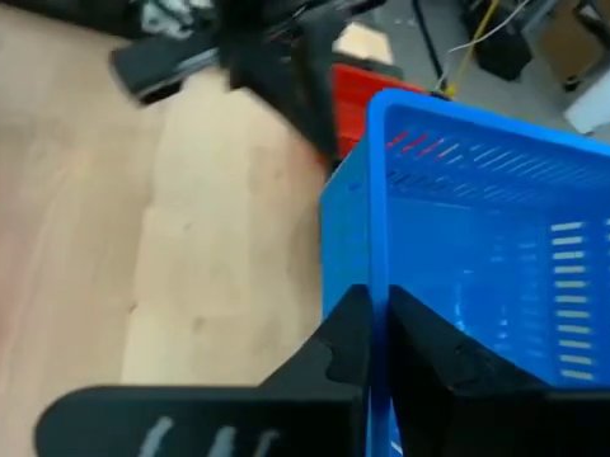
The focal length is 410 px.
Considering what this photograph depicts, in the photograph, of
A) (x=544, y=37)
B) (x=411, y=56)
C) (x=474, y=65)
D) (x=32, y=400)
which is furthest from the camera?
(x=544, y=37)

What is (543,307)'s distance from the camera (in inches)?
7.44

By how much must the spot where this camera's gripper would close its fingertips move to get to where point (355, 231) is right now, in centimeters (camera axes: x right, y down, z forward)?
(-0.5, -1.8, 0.5)

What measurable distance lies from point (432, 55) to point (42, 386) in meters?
2.557

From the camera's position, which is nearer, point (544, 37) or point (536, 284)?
point (536, 284)

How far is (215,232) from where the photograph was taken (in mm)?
380

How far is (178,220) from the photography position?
1.225ft

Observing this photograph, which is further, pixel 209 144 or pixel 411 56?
pixel 411 56

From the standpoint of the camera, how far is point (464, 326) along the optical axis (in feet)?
0.579

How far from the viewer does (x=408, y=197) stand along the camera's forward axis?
17.3 centimetres

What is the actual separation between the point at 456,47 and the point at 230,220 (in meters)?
2.601

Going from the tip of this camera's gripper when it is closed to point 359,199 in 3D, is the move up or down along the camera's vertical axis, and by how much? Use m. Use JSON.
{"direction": "up", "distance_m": 0.027}

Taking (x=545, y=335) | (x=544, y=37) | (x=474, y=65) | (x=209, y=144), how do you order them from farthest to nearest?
1. (x=544, y=37)
2. (x=474, y=65)
3. (x=209, y=144)
4. (x=545, y=335)

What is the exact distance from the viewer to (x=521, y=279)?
189 mm

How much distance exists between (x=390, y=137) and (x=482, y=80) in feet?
8.921

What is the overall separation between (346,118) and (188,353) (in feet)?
1.082

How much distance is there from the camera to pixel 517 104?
8.165 ft

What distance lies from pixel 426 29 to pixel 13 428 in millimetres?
2780

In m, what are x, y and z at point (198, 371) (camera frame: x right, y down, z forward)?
(-0.080, 0.109, 0.318)

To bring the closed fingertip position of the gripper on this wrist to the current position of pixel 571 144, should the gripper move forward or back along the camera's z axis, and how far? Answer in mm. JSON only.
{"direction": "forward", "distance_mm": 23}

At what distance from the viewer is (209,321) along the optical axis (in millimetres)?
339

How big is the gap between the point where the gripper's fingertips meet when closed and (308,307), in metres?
0.274

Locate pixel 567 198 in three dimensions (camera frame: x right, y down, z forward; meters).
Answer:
(0.120, -0.014, 0.179)

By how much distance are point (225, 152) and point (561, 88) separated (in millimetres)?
3290

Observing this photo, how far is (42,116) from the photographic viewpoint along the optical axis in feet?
1.231

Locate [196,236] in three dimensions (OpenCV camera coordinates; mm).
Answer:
(-95, 7, 371)

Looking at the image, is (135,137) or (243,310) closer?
(243,310)
